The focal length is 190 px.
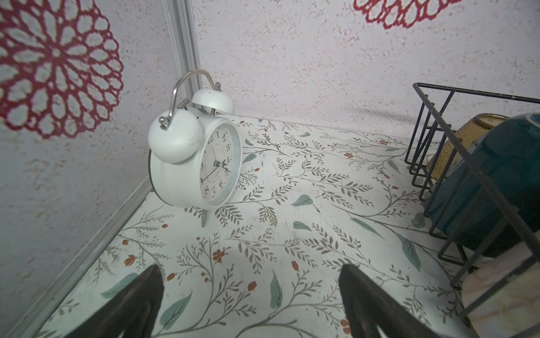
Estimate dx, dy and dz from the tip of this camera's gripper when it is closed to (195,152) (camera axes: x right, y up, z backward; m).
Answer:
(-0.057, 0.064, -0.080)

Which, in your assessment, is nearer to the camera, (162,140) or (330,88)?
(162,140)

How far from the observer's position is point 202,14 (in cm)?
35.7

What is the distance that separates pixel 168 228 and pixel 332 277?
0.628ft

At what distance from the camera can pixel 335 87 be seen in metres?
0.38

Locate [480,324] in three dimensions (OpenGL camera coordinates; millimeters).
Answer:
(168, -110, -142)

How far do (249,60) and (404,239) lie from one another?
1.244 ft

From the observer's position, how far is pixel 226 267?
0.649ft

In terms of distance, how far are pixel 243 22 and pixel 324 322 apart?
430 mm

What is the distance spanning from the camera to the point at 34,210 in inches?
7.89

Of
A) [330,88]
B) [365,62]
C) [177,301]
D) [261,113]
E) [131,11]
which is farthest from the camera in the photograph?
[261,113]

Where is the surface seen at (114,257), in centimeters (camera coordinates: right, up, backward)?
(-15.5, -9.2, -20.6)

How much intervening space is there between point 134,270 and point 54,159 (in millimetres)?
149

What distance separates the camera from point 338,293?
18.0 cm

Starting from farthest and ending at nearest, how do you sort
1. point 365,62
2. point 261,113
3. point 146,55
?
point 261,113 > point 365,62 > point 146,55

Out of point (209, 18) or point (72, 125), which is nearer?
point (72, 125)

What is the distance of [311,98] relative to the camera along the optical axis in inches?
15.91

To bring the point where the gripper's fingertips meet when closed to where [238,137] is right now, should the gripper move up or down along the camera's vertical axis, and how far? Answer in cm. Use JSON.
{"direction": "up", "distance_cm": 8.7}

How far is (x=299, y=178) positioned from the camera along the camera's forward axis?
0.29m

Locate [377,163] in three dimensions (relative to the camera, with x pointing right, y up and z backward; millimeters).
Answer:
(200, 7, -313)

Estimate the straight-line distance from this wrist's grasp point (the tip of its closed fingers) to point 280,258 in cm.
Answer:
11.9

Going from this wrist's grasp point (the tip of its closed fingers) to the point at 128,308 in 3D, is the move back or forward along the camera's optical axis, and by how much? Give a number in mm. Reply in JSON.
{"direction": "back", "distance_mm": 20}

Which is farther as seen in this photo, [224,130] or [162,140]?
[224,130]

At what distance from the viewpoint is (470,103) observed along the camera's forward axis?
0.35 m

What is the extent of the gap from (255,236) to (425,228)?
0.680 feet

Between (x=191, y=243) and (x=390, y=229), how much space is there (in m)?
0.24

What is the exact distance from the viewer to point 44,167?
0.671ft
